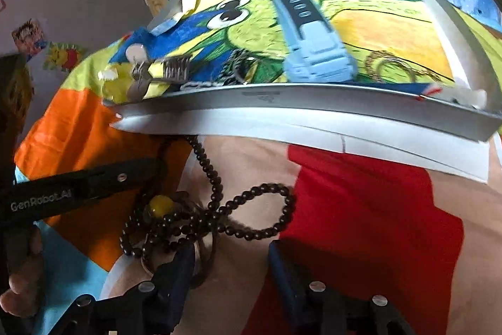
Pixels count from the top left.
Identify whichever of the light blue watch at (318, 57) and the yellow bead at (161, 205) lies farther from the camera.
The yellow bead sits farther back.
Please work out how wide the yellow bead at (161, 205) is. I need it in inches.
My estimate is 0.6 inches.
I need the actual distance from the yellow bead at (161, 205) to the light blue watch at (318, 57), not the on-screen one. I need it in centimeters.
roughly 12.3 centimeters
